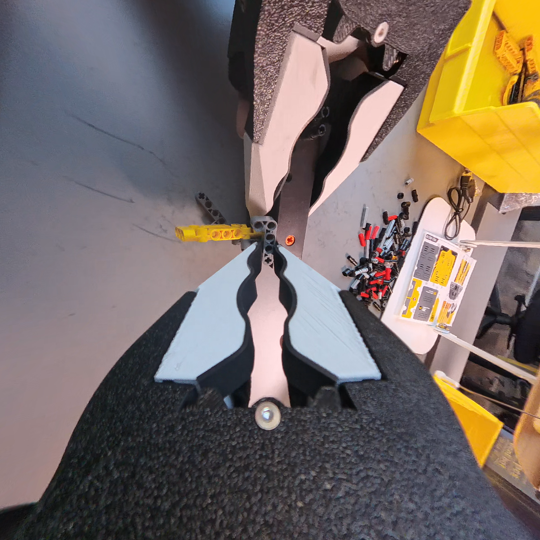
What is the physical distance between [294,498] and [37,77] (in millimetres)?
219

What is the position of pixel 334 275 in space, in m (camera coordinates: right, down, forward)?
(0.075, 0.006, 0.263)

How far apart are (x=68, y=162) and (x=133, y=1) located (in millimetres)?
106

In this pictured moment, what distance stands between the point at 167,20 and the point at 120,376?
212 millimetres

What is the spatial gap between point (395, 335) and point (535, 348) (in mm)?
2383

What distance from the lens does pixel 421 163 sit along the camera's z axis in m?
0.292

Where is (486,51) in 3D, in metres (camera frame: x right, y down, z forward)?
(0.288, -0.291, 0.301)

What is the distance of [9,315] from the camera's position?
142 millimetres

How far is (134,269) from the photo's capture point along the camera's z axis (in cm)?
16.8

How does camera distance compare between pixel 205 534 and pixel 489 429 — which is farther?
pixel 489 429

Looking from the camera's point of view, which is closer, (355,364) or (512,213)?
(355,364)

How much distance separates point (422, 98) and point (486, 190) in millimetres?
223

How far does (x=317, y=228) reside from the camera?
237 millimetres

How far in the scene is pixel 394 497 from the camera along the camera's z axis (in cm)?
4.1

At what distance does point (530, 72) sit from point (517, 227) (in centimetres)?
259.9

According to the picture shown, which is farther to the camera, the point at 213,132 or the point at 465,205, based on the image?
the point at 465,205

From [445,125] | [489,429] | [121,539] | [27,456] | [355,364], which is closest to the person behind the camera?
[121,539]

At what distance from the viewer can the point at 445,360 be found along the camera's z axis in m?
0.446

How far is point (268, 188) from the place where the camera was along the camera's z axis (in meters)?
0.131

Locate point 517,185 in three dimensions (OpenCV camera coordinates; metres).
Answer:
(0.378, -0.130, 0.346)

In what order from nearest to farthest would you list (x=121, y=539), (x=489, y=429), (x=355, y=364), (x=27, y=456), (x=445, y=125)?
(x=121, y=539) < (x=355, y=364) < (x=27, y=456) < (x=445, y=125) < (x=489, y=429)

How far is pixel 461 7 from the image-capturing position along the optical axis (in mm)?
92

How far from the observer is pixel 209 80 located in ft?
0.543
